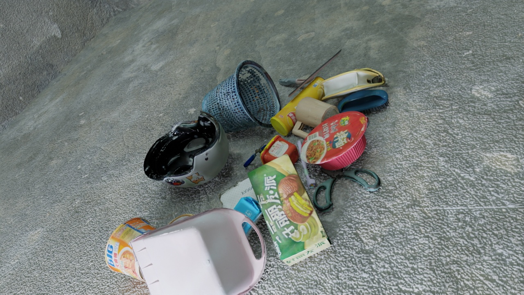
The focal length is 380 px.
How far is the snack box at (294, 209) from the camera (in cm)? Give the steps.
Edges: (263, 164), (307, 258)
Real span across the line of sight ≈ 24.1 cm
Span in the image = √((307 - 263)² + (258 - 164)²) = 104 px
Depth = focal length · real span / span in the image = 380 · 24.1 / 104 = 88.1 cm
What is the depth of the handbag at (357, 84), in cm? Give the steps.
Edges: (323, 89), (382, 74)
Real span across the line of sight ≈ 18.0 cm
Span in the image = √((382 - 323)² + (89 - 74)²) = 61 px
Depth = focal length · real span / span in the image = 380 · 18.0 / 61 = 112.1 cm
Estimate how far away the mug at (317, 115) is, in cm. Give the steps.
Edges: (293, 134), (333, 105)
Real span across the line of sight ≈ 14.5 cm
Span in the image = √((333 - 293)² + (134 - 105)²) = 49 px
Depth = focal length · real span / span in the image = 380 · 14.5 / 49 = 112.4 cm
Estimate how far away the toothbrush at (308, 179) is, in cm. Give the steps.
Edges: (297, 141), (313, 188)
Real span across the line of sight ≈ 13.8 cm
Span in the image = √((313 - 297)² + (188 - 141)²) = 50 px
Depth = focal length · real span / span in the image = 380 · 13.8 / 50 = 104.9 cm
